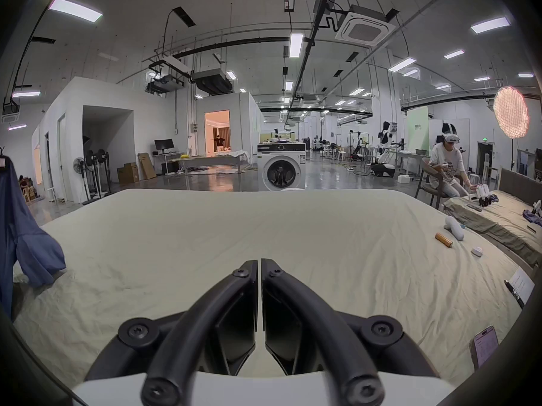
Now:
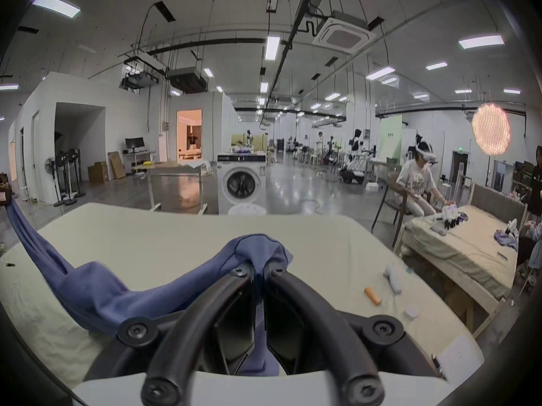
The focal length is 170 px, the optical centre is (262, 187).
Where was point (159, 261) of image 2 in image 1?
[227, 225]
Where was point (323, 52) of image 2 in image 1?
[343, 48]
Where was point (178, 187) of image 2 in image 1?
[209, 184]
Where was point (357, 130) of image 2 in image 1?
[386, 123]
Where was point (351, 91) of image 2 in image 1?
[375, 85]
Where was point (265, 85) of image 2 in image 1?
[290, 83]
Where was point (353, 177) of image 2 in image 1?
[384, 170]
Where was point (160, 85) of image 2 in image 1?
[186, 88]
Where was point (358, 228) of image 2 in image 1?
[409, 198]
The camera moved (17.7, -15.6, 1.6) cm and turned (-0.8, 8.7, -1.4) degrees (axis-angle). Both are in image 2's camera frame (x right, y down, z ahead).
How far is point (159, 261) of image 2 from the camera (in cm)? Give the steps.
Same point in image 1: (227, 225)
Lens distortion: too large to triangulate
Depth by eye ≈ 51.2 cm
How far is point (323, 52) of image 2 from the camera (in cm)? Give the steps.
Same point in image 1: (343, 48)
Lens distortion: too large to triangulate
Depth by eye ≈ 544.9 cm
